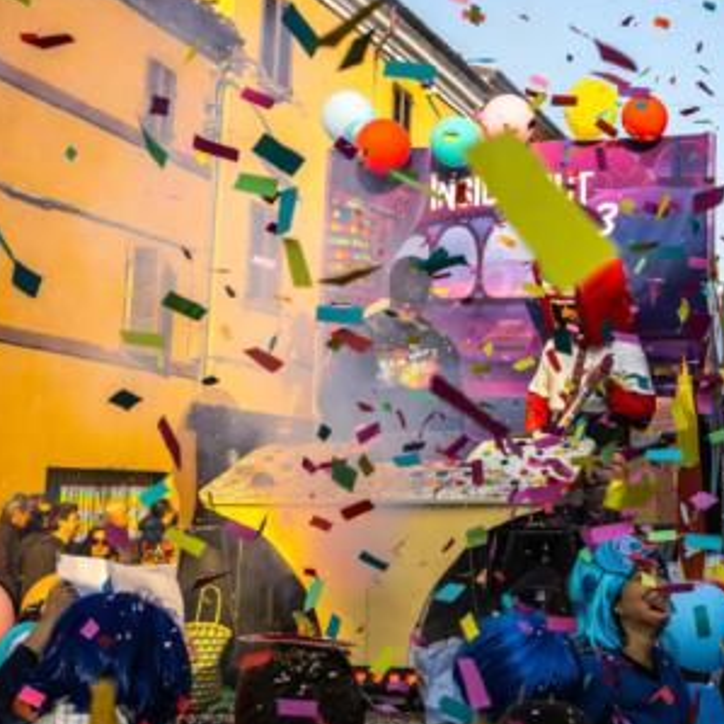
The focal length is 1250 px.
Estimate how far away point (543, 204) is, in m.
1.596
